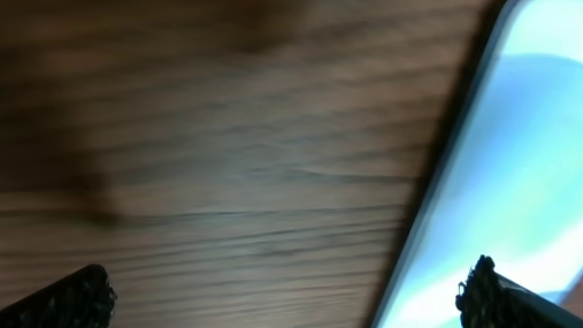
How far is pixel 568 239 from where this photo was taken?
0.416 ft

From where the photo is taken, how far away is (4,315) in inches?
2.65

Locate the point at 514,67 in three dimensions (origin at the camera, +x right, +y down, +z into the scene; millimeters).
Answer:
(54, -23, 88)

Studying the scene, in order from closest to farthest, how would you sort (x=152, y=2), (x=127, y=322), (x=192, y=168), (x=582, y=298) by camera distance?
1. (x=152, y=2)
2. (x=192, y=168)
3. (x=127, y=322)
4. (x=582, y=298)

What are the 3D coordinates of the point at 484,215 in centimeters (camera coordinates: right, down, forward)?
(6.0, 1.6, 11.5)

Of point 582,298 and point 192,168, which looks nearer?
point 192,168

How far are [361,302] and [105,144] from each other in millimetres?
102

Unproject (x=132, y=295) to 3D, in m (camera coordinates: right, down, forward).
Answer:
(-0.050, 0.041, 0.119)

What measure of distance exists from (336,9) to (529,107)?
57mm

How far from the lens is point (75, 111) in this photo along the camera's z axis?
8.5cm

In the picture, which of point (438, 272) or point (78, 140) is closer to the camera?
point (78, 140)

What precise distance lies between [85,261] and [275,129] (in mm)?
68

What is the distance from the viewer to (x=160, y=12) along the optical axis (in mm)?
76

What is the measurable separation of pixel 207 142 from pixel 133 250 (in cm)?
4.2

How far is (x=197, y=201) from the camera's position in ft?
0.339

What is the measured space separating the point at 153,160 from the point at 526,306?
0.294ft

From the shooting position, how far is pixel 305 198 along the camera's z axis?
0.355 feet

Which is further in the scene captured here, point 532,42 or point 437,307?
point 437,307

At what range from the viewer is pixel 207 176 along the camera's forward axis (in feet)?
0.326

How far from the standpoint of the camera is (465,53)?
0.091 m

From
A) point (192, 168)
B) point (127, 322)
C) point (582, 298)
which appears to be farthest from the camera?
point (582, 298)

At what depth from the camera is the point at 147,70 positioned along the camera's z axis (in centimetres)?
8.2
